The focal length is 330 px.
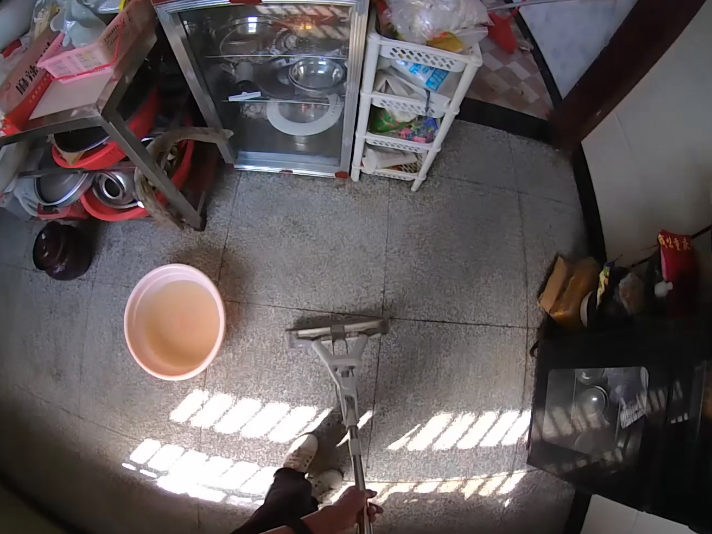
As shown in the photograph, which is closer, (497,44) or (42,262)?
(42,262)

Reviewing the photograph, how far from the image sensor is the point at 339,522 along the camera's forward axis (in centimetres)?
40.8

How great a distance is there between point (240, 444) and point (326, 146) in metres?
1.232

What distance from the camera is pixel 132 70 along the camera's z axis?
0.513 metres

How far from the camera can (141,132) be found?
76.9 cm

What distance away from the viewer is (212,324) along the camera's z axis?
0.964 metres

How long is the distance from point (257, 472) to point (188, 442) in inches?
11.02

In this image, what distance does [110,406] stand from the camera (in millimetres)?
979

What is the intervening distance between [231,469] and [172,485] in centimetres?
27.7

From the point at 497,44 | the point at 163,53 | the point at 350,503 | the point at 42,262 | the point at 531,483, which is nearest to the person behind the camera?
the point at 350,503

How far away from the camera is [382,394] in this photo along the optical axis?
1108 mm

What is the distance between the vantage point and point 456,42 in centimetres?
61.9

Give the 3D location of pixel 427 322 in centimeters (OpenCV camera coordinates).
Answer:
(26.5, 20.3, 119.7)

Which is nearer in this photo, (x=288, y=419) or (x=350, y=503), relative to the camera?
(x=350, y=503)

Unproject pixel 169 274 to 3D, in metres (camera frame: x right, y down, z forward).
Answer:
(-0.611, 0.024, 0.978)

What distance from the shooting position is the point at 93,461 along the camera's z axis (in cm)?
90.7

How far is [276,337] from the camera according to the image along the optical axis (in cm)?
111.8

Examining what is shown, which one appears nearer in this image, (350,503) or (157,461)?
(350,503)

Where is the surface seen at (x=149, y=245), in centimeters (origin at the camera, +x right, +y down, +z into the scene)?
(-84.2, -9.4, 117.4)

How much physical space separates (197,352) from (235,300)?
262 millimetres

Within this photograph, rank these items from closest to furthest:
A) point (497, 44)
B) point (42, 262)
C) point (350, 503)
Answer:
point (350, 503), point (42, 262), point (497, 44)

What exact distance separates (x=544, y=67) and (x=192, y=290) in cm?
234.0

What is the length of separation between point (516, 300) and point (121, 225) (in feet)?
5.594
